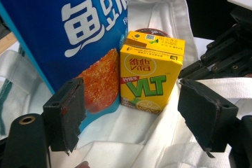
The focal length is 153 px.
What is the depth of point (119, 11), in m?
0.163
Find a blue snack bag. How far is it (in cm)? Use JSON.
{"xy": [75, 42], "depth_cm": 12.0}
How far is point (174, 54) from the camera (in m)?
0.150
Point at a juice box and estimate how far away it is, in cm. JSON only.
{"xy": [150, 75], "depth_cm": 16.9}
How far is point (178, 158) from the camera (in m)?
0.130
